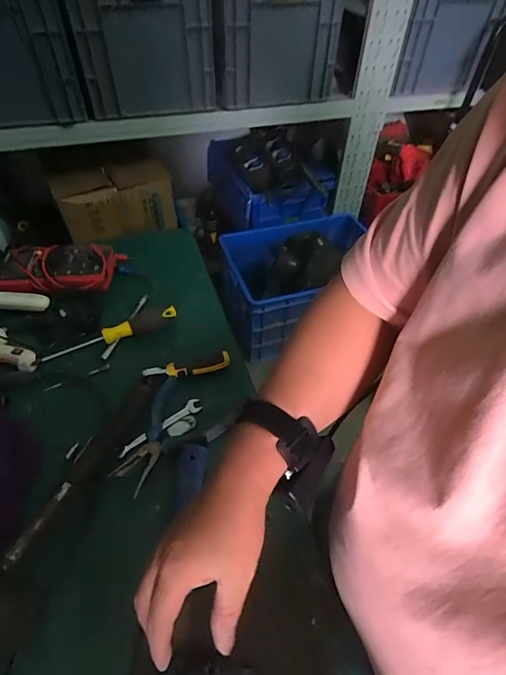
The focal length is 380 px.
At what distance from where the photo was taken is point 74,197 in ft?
4.575

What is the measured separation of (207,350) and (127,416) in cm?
14.6

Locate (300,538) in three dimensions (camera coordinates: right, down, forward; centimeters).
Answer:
(4.8, 20.4, 39.0)

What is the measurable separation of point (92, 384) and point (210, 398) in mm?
167

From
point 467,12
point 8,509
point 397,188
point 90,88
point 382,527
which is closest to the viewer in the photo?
point 382,527

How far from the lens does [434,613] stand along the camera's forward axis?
22.4 centimetres

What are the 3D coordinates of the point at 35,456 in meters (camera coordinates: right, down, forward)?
(-0.261, 0.142, 0.460)

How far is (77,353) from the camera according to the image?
1.823 feet

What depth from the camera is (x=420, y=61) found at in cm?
138.9

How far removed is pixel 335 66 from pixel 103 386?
4.418ft

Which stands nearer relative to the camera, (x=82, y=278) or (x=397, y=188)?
(x=82, y=278)

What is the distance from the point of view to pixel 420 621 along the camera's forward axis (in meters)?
0.232

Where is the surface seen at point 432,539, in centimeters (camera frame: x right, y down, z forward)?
(11.0, 12.4, 23.5)

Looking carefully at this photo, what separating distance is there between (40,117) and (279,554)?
4.917 feet

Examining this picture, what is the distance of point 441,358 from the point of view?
0.237 m

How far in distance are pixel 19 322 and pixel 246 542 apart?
51.7 centimetres

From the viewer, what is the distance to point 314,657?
352 mm

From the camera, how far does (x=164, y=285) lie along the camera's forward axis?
665 mm

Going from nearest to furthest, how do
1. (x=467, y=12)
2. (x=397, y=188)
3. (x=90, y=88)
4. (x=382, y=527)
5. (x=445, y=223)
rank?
(x=445, y=223) < (x=382, y=527) < (x=90, y=88) < (x=467, y=12) < (x=397, y=188)

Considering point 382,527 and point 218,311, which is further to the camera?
point 218,311

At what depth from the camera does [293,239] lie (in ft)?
5.352

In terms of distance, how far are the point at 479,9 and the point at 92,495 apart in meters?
1.839
